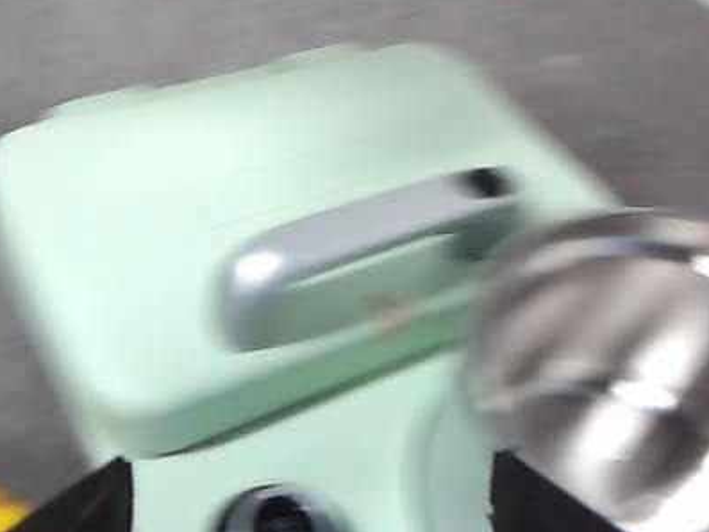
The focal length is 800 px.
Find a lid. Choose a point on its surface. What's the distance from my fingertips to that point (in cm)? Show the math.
Where the fingertips would meet: pixel (317, 481), depth ~ 12.3 cm
Lid: pixel (131, 202), depth ~ 33.9 cm
Ahead = object depth - fingertip depth = 33.9 - 12.3 = 21.6 cm
Right of the fingertips ~ -7.6 cm
Down from the fingertips ~ -6.6 cm
Total distance = sqrt(ahead**2 + right**2 + down**2) = sqrt(21.6**2 + (-7.6)**2 + (-6.6)**2) = 23.8 cm
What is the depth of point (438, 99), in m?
0.412
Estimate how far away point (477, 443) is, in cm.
23.6
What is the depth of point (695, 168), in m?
0.555
